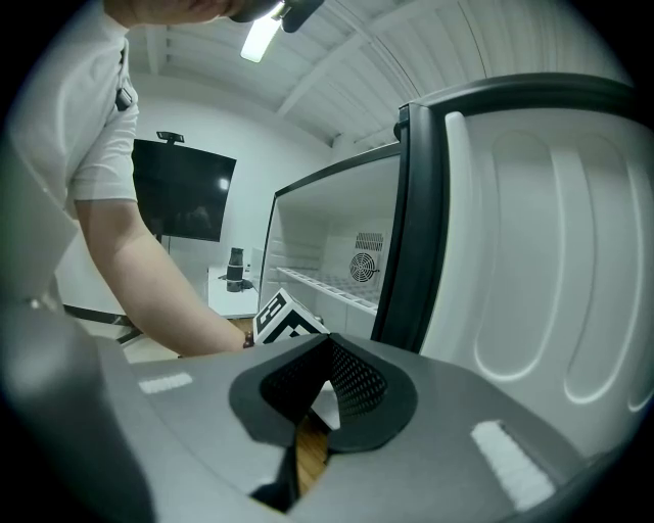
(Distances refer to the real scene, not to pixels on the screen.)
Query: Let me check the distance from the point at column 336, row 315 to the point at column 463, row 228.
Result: About 18.5 inches
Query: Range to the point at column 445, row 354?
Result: About 2.6 inches
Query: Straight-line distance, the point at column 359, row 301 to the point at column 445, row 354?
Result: About 7.1 inches
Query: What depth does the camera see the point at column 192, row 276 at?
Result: About 48.7 inches
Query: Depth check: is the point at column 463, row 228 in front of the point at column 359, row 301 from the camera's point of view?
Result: Yes
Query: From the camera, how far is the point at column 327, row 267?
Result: About 20.9 inches
